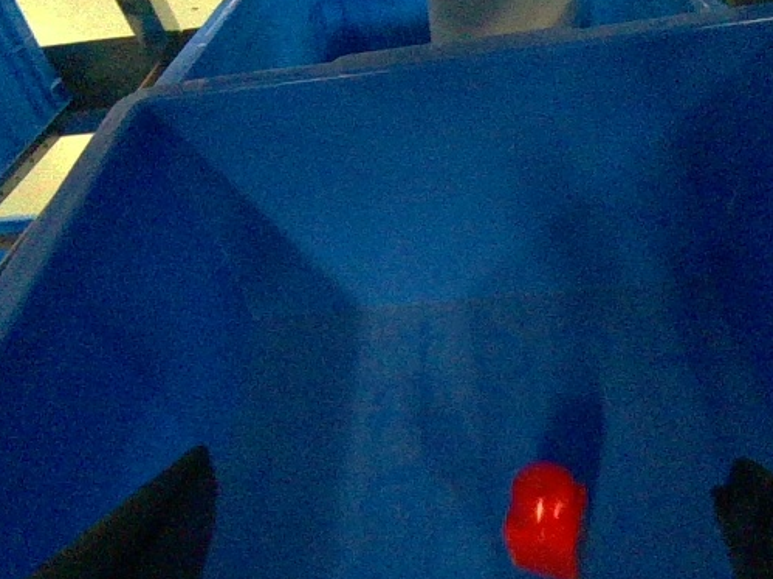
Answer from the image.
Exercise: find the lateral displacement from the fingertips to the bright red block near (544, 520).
Right 4.6 cm.
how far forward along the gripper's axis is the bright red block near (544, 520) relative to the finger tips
11.6 cm.
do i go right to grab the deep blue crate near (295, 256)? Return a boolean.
False
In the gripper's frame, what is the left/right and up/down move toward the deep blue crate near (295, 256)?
Left 9.0 cm; down 9.0 cm.
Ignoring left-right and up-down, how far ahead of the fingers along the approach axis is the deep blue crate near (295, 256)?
29.3 cm.
